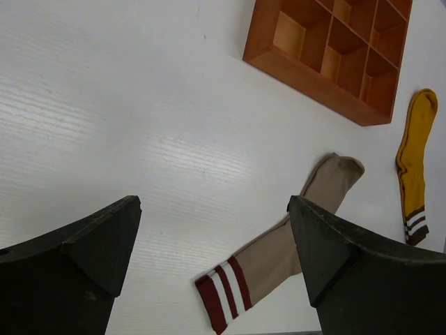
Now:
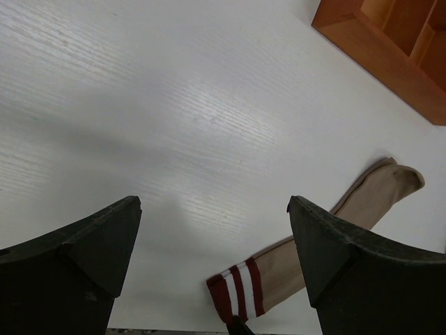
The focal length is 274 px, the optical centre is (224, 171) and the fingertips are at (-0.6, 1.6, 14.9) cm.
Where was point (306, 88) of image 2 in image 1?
[249, 107]
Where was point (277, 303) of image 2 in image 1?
[263, 296]
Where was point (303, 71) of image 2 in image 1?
[243, 94]
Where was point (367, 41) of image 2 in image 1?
[285, 66]
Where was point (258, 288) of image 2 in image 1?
[243, 283]
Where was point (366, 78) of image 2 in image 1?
[296, 95]
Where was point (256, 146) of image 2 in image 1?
[215, 157]
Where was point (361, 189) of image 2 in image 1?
[315, 182]
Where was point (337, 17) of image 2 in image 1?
[258, 51]
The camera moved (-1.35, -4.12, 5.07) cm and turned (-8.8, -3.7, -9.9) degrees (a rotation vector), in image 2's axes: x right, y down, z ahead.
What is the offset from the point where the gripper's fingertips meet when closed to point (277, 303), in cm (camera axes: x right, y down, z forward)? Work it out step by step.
Same point in image 1: (263, 296)
Lens distortion: small
Without the rotation = (263, 296) rotated by (8.8, 3.7, 9.9) degrees = (261, 255)
Shift in y = 255 − 303 = -48 px
Pixels from centre = 255 − 171 = 84 px
Depth = (focal length × move down − pixels from centre × move ahead) / shift = (274 × (-4.12) − 84 × 5.07) / (-48) = (-1128.88 − 425.88) / (-48) = -1554.76 / (-48) = 32.4 cm
Right of the camera = (x − centre x) × depth / focal length = (277 − 224) × 32.4 / 274 = 6.3 cm
Down from the camera = (y − centre y) × depth / focal length = (303 − 171) × 32.4 / 274 = 15.6 cm
From the fingertips = (right, down, depth) − fingertips = (6.3, 15.6, 32.4) − (-0.6, 1.6, 14.9) = (6.9, 14.0, 17.5) cm
Would the fingertips close on that exact spot? no
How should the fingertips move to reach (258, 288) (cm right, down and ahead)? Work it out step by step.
Same point in image 1: (243, 283)
Lens distortion: small
Without the rotation = (243, 283) rotated by (8.8, 3.7, 9.9) degrees = (244, 240)
Shift in y = 240 − 288 = -48 px
Pixels from centre = 240 − 171 = 69 px
Depth = (focal length × move down − pixels from centre × move ahead) / shift = (274 × (-4.12) − 69 × 5.07) / (-48) = (-1128.88 − 349.83) / (-48) = -1478.71 / (-48) = 30.8 cm
Right of the camera = (x − centre x) × depth / focal length = (258 − 224) × 30.8 / 274 = 3.8 cm
Down from the camera = (y − centre y) × depth / focal length = (288 − 171) × 30.8 / 274 = 13.2 cm
From the fingertips = (right, down, depth) − fingertips = (3.8, 13.2, 30.8) − (-0.6, 1.6, 14.9) = (4.4, 11.6, 15.9) cm
Would the fingertips close on that exact spot? no
